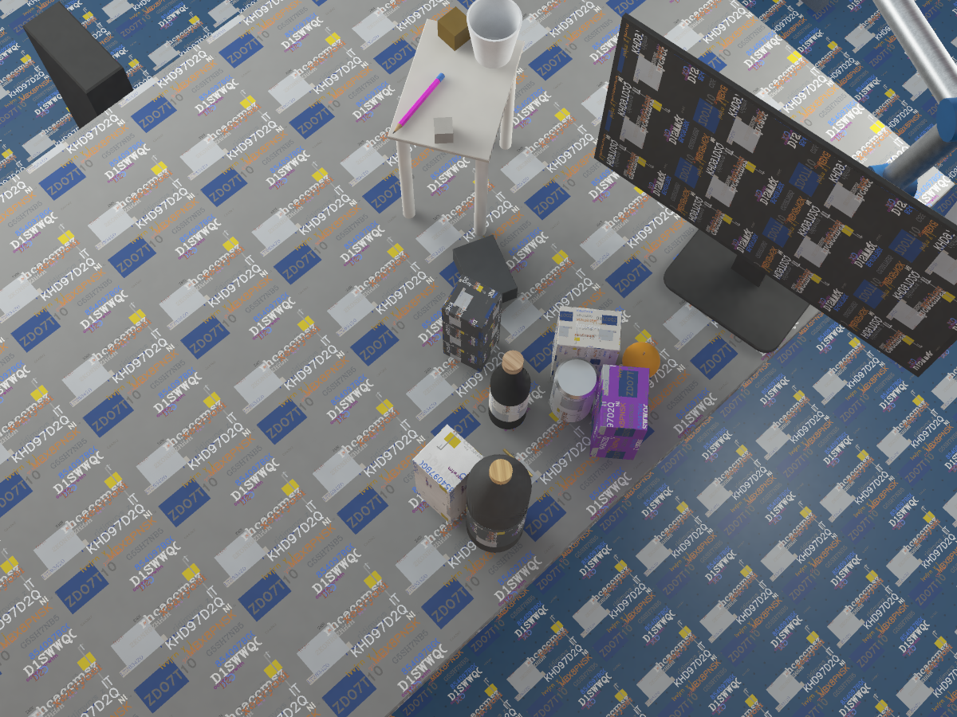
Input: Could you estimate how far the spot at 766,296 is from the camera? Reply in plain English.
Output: The camera is 6.6 ft from the spot at 766,296.
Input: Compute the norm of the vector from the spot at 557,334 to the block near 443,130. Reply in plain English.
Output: That's roughly 1.1 ft.
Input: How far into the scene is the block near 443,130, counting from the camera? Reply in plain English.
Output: It's 5.8 ft away.
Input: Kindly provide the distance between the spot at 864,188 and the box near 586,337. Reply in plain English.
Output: My estimate is 1.5 ft.
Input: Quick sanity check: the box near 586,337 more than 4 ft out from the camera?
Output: yes
